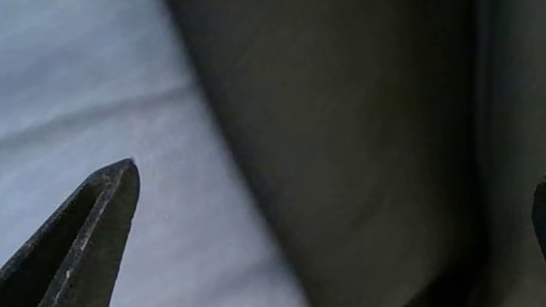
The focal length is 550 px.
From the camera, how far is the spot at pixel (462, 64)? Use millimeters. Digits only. 149
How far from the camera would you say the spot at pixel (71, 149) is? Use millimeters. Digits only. 155
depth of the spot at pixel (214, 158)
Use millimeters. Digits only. 168
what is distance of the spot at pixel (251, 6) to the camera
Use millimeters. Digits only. 142
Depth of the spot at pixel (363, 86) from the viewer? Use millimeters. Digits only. 155
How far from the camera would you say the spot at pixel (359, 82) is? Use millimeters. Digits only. 155
